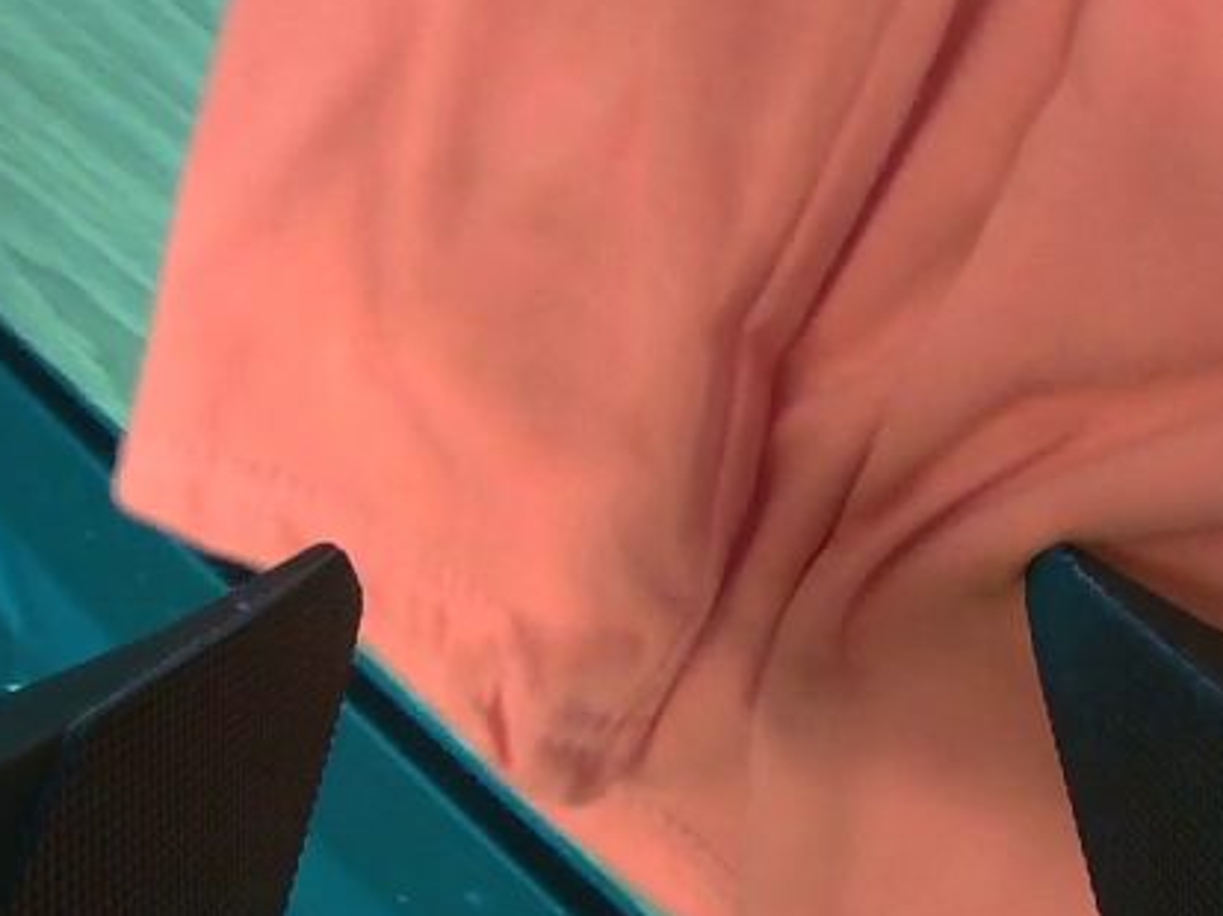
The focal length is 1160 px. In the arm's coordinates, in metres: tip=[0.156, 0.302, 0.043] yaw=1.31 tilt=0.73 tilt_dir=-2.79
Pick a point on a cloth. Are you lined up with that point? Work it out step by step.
Cloth: at (819, 158)
Spot straight below the gripper: (746, 520)
Offset right in the picture ≈ 0.010 m
Offset up in the picture ≈ 0.050 m
Picture right, in the arm's axes = (cos(yaw), sin(yaw)) = (cos(1.31), sin(1.31)) = (0.258, 0.966)
Picture up, in the arm's axes = (-sin(yaw), cos(yaw)) = (-0.966, 0.258)
Move = offset right * picture right + offset up * picture up = 0.010 * (0.258, 0.966) + 0.050 * (-0.966, 0.258) = (-0.046, 0.023) m
Target = tip + move = (0.156, 0.302) + (-0.046, 0.023) = (0.110, 0.325) m
Length of the move = sqrt((-0.046)^2 + 0.023^2) = 0.051 m
Lined up (within 0.02 m)? 0.051 >= 0.02, so no
